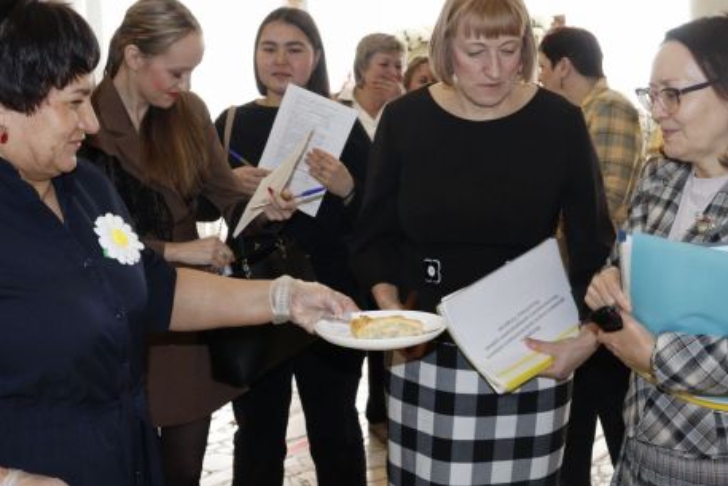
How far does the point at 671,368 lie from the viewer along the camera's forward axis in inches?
73.8

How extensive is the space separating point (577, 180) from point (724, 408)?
836mm

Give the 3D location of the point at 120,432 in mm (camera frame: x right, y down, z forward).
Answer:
(-445, 346, 1776)

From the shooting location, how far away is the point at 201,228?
9.62 meters

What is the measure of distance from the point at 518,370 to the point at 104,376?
3.47 ft

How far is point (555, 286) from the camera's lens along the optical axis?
2420 mm

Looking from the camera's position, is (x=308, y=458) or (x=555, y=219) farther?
(x=308, y=458)

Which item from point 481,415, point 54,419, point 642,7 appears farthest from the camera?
point 642,7

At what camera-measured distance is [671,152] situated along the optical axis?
6.84 feet

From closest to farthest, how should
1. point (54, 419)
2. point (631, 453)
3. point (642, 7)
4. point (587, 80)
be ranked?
point (54, 419) → point (631, 453) → point (587, 80) → point (642, 7)

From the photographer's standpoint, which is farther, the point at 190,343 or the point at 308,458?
the point at 308,458

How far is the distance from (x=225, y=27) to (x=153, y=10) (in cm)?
758

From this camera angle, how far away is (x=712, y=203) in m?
2.02

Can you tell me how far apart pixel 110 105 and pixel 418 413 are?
46.6 inches

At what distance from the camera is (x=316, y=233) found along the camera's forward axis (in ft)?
11.0

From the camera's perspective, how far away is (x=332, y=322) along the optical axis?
2150 millimetres

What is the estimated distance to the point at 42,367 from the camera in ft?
5.28

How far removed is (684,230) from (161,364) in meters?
1.51

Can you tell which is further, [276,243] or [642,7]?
[642,7]

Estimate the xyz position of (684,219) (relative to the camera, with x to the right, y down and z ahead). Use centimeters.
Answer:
(68, -5, 210)

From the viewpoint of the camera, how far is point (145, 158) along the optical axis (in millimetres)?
2764

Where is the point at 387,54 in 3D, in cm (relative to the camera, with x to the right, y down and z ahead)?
(12, -97, 504)

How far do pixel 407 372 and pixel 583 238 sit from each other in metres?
0.58
